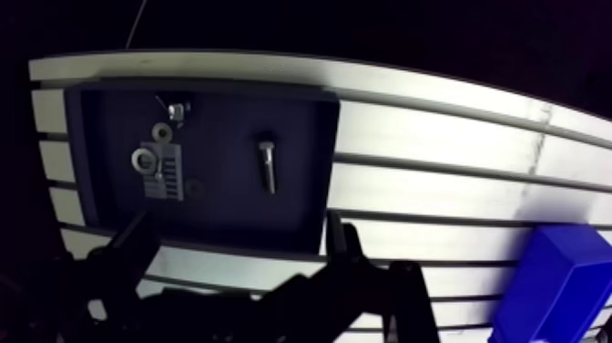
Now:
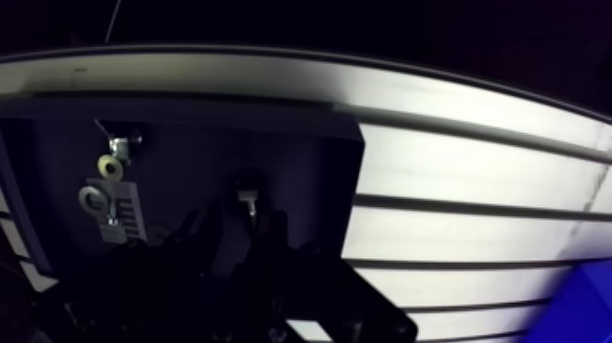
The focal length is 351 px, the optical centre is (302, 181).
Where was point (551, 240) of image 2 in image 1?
[505, 200]
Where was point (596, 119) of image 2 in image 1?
[525, 96]
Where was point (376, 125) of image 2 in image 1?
[353, 101]
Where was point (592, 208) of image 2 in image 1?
[537, 171]
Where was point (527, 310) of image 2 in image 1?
[498, 271]
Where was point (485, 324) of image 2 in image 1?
[460, 283]
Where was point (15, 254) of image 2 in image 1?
[57, 221]
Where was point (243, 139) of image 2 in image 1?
[262, 110]
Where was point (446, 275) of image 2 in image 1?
[418, 227]
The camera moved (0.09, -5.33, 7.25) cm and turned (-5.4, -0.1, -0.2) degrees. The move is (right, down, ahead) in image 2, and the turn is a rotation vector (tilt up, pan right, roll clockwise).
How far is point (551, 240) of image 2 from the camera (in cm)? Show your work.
In image 1: (505, 200)
Lens distortion: too large to triangulate
Estimated depth ~ 21.3 cm
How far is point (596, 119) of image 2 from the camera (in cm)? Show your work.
In image 1: (525, 96)
Lens distortion: too large to triangulate
Estimated depth ~ 16.2 cm
